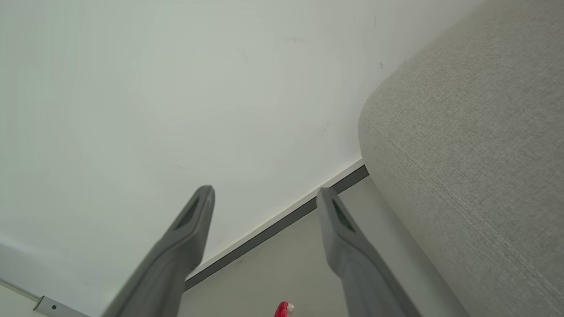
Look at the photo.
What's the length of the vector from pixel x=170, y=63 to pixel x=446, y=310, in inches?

29.4 inches

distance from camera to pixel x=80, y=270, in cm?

85.3 centimetres

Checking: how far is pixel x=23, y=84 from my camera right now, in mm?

558 millimetres

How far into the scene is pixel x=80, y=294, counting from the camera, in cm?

91.3 centimetres

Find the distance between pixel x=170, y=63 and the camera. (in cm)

58.8 centimetres

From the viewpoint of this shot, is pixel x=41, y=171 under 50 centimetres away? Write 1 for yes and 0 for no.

0

